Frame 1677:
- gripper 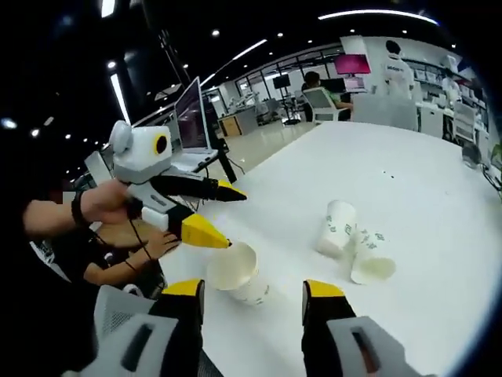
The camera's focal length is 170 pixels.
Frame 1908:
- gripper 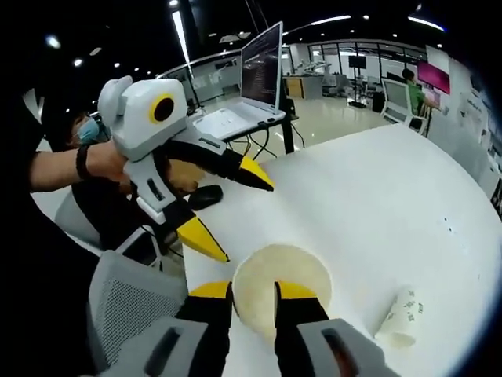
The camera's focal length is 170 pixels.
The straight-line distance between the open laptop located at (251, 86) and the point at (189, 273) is 54.7 centimetres.
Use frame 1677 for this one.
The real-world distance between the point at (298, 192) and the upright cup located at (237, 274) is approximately 31.4 centimetres.
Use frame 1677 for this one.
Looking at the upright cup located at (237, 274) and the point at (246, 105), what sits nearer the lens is the upright cup located at (237, 274).
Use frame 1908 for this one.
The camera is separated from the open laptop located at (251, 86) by 43.8 centimetres.
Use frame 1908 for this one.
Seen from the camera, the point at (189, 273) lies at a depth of 28.3 centimetres.
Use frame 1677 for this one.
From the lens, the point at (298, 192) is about 43.9 centimetres away.
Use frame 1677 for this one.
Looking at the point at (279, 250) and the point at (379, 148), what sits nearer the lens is the point at (279, 250).
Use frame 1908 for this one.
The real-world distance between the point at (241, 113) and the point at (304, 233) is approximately 37.3 centimetres.
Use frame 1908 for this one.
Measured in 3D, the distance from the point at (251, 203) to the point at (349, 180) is 25.8 centimetres.
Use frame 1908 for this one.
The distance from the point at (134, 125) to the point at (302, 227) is 30.7 centimetres.
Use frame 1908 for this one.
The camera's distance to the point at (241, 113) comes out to 43.7 centimetres.
